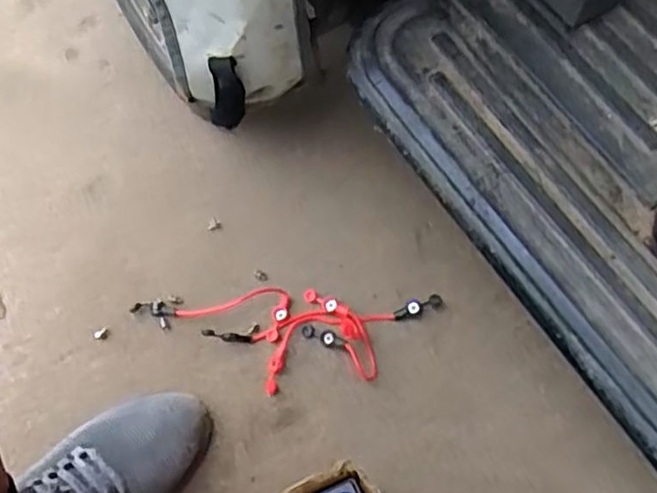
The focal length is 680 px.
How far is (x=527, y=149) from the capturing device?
526mm

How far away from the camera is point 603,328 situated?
1.544 feet

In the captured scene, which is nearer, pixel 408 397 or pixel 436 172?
pixel 436 172

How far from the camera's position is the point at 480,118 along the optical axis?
1.762 feet

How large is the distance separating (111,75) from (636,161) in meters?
0.660

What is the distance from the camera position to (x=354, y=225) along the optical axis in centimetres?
77.5

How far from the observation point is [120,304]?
74.6 cm

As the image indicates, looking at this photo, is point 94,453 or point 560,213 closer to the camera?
point 560,213

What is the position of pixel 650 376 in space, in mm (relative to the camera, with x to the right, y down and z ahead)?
(216, 87, 457)

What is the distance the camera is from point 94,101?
87.7 centimetres

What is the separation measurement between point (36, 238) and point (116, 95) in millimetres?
212

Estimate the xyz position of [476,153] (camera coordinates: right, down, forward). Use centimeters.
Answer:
(11.5, -7.2, 52.7)

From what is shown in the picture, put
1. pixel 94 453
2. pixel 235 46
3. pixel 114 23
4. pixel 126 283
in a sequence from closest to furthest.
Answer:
1. pixel 235 46
2. pixel 94 453
3. pixel 126 283
4. pixel 114 23

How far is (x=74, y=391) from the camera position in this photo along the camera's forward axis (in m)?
0.710

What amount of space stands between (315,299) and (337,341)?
0.056 meters

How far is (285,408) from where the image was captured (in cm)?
69.2

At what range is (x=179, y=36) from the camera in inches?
22.29

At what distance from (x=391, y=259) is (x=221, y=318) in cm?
19.6

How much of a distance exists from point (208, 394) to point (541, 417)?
33.8cm

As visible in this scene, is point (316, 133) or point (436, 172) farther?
point (316, 133)

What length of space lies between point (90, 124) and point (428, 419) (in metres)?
0.546

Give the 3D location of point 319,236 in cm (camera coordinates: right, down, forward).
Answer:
(-1.0, -1.1, 77.2)

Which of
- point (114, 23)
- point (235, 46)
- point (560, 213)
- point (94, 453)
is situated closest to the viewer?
point (560, 213)
